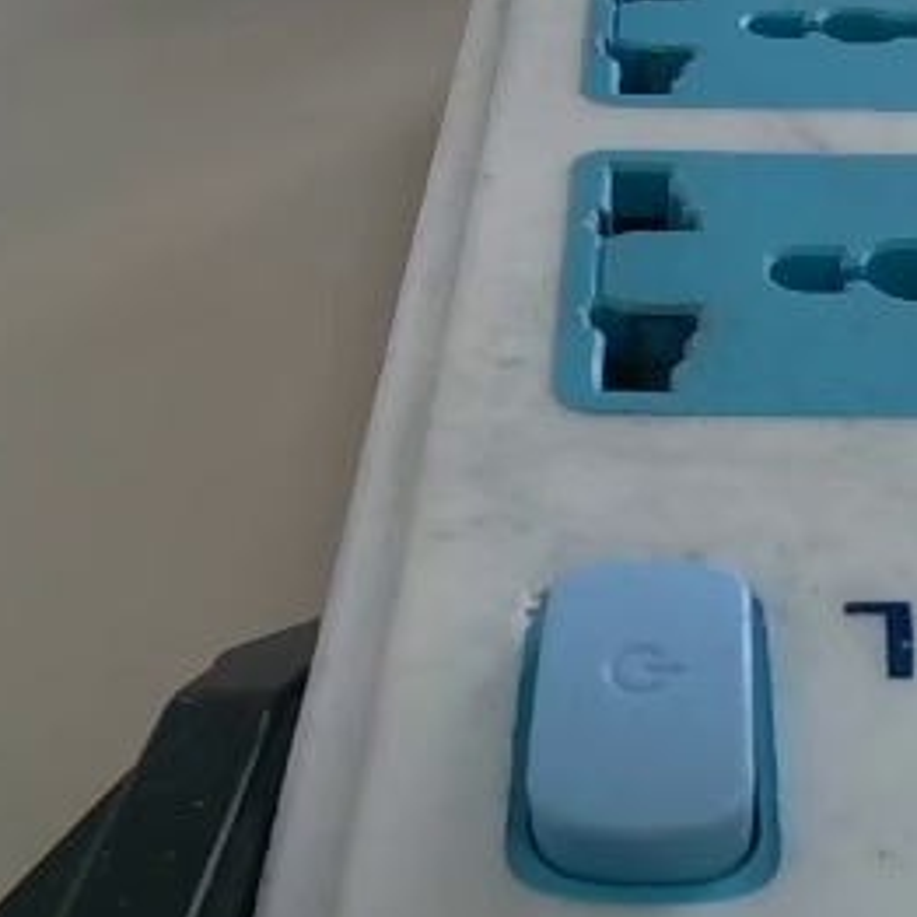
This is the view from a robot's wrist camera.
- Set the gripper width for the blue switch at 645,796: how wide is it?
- 1.1 centimeters
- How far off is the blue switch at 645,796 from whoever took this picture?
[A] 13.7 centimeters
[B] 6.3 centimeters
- B
